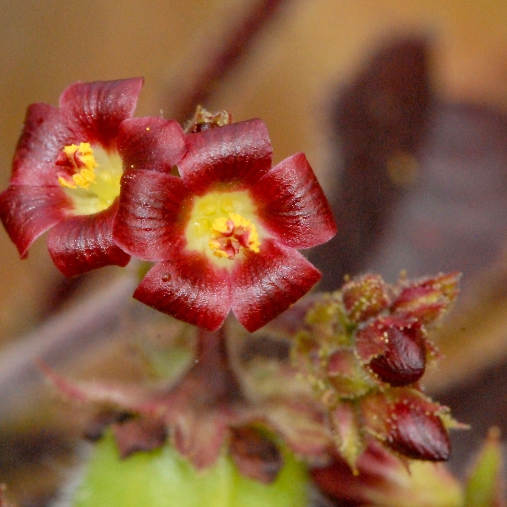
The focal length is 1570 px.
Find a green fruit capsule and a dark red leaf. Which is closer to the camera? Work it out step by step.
Green fruit capsule: at (181, 481), depth ≈ 7.7 cm
Dark red leaf: at (373, 150), depth ≈ 10.9 cm
Compare the depths: 7.7 < 10.9
Closer to the camera: green fruit capsule
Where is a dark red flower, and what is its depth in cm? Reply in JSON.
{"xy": [224, 228], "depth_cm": 7.1}
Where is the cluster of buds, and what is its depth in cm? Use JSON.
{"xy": [378, 364], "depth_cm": 7.1}
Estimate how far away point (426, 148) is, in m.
0.11
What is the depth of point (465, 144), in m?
0.11
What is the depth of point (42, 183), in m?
0.07
